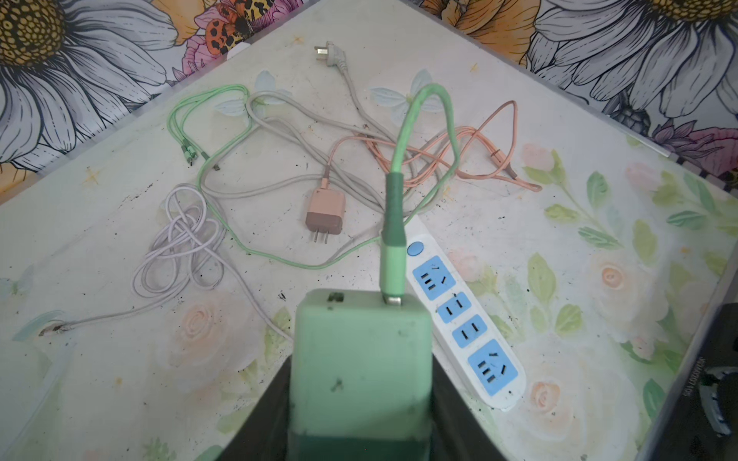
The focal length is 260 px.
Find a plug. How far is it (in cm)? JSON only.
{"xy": [326, 208], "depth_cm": 30.8}
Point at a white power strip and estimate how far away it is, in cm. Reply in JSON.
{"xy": [488, 367], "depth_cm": 24.1}
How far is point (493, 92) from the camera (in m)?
0.403
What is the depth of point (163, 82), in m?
0.444
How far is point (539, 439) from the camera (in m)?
0.243
